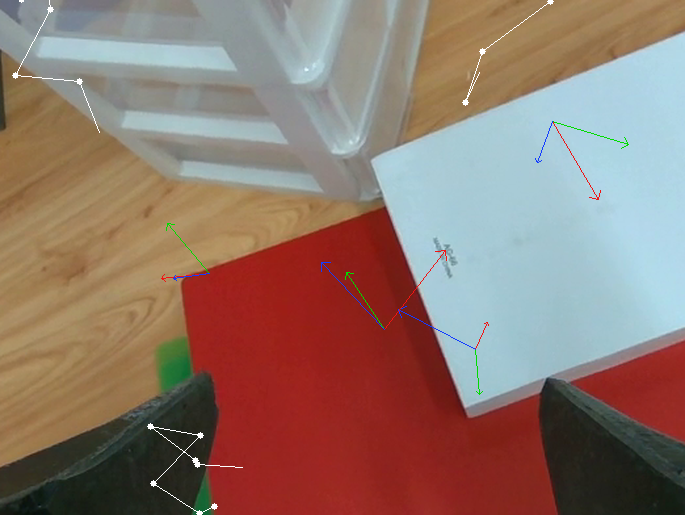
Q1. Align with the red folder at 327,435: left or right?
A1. left

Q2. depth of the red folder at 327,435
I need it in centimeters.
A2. 33.0

